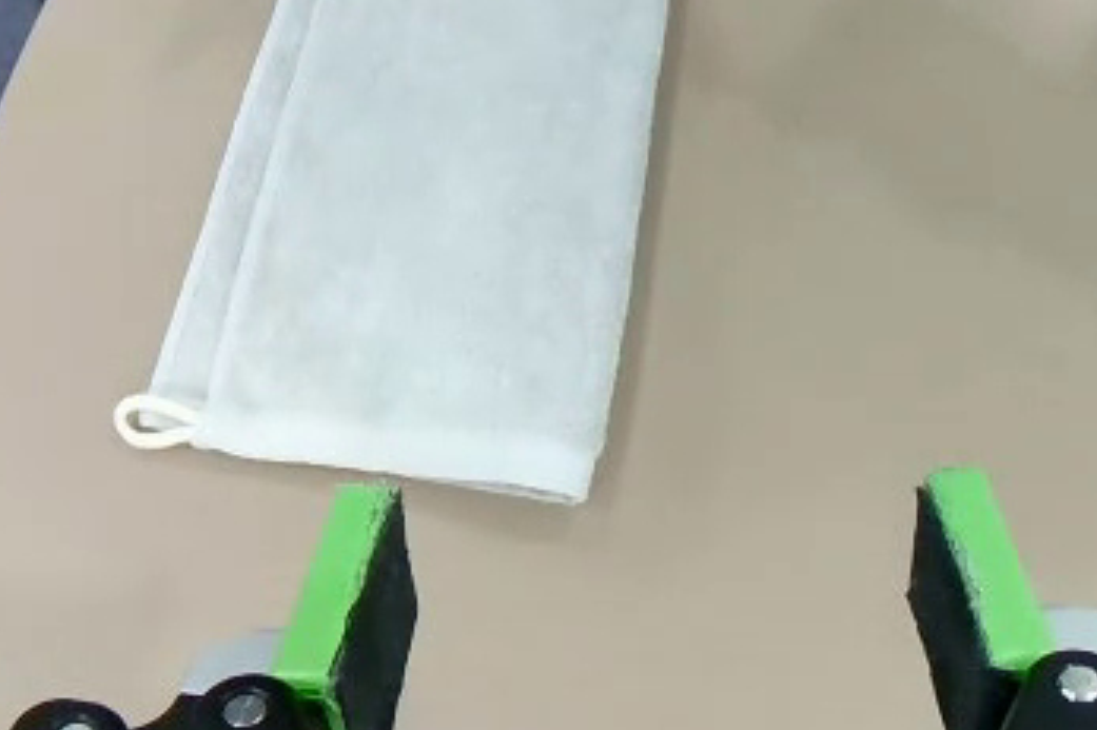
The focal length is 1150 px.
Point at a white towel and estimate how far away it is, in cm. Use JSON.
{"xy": [415, 257], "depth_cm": 47.2}
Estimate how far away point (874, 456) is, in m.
0.444
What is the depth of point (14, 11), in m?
1.591
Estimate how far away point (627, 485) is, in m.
0.435
